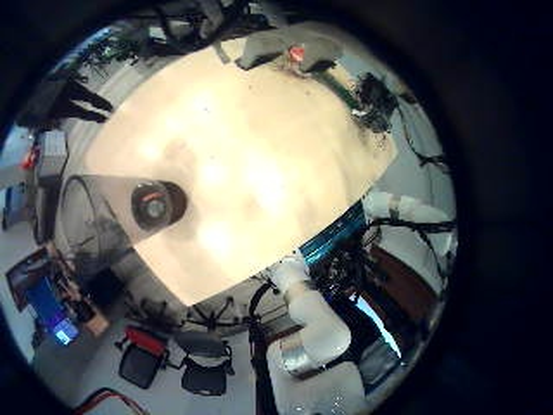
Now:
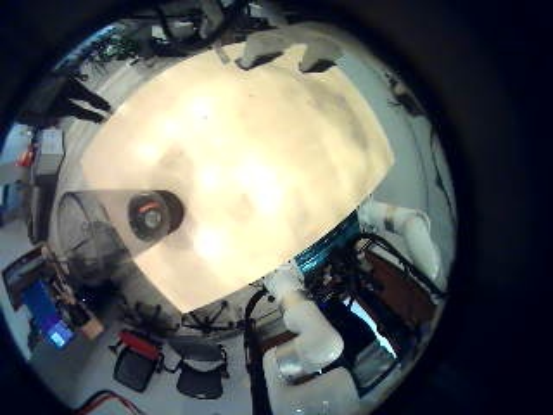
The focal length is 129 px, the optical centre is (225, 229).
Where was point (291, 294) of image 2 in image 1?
[296, 285]
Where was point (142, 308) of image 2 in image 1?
[148, 305]
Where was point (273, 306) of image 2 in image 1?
[278, 302]
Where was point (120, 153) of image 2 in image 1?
[123, 148]
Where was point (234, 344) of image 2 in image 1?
[239, 340]
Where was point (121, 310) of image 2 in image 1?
[127, 307]
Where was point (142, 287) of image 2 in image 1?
[148, 283]
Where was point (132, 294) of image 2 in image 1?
[138, 291]
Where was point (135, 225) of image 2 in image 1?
[137, 213]
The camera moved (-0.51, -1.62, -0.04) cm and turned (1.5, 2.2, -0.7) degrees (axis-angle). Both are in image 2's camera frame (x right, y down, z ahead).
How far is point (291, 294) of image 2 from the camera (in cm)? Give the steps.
In image 1: (296, 285)
Lens distortion: too large to triangulate
Depth by eye ≈ 30.5 cm
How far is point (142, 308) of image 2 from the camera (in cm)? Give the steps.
In image 1: (148, 305)
Lens distortion: too large to triangulate
Depth by eye ≈ 140.7 cm
